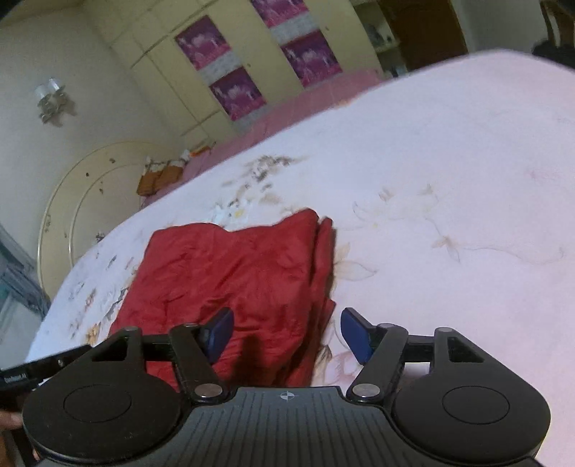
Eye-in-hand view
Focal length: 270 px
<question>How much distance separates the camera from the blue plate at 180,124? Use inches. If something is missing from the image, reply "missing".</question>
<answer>missing</answer>
<question>At what distance from the camera does the bedsheet at 450,161 appear? Use inches. If something is missing from the image, reply "missing".</question>
<answer>10.2 inches</answer>
